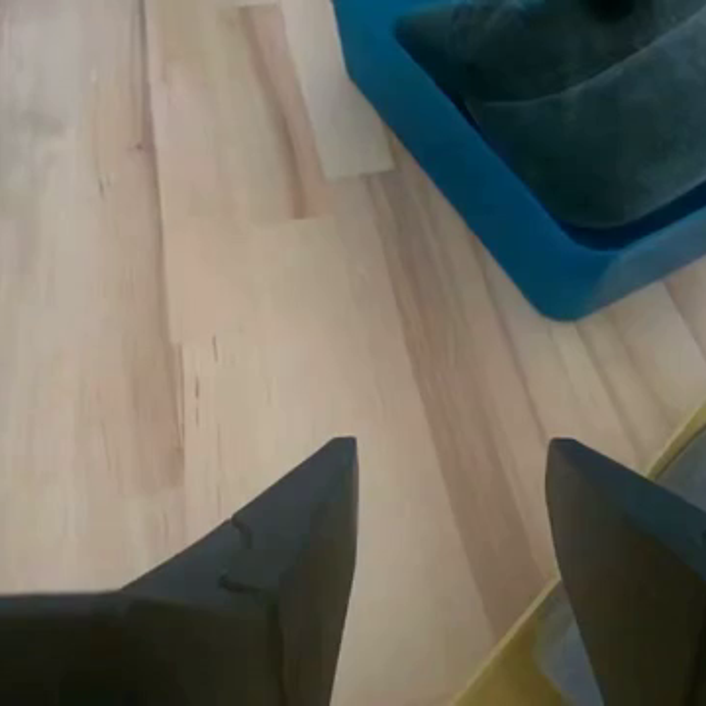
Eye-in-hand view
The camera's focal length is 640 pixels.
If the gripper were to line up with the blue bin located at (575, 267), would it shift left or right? Right
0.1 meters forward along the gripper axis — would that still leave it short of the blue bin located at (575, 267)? Yes
